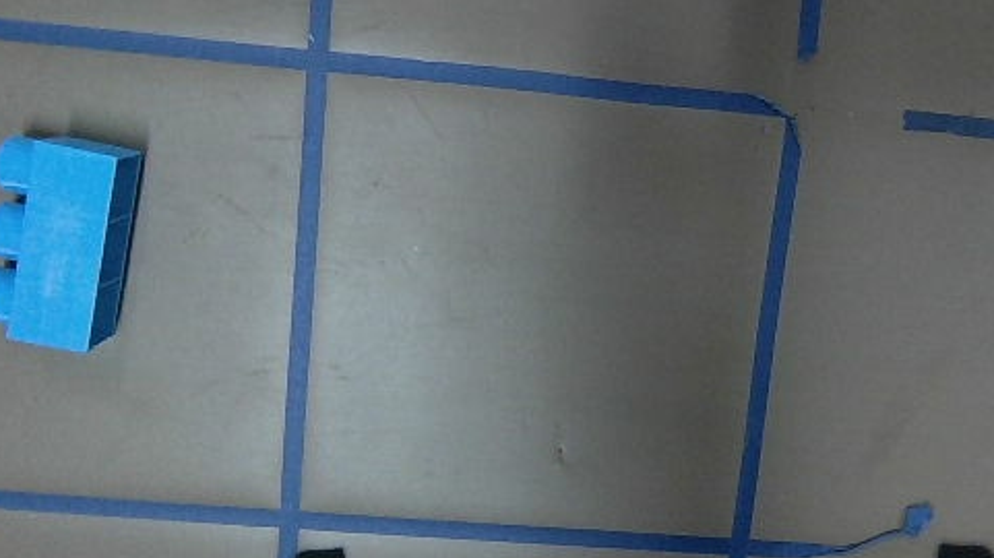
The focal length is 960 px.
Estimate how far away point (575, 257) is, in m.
0.492
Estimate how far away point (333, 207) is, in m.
0.481
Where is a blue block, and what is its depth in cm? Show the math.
Pixel: (63, 236)
Edge pixels: (40, 343), (71, 139)
Apparent size = √((71 − 40)² + (343 − 139)²) = 206 px
Real size ≈ 9.7 cm
Depth = focal length × real size / apparent size = 960 × 9.7 / 206 = 45.2 cm
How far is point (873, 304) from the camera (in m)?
0.506
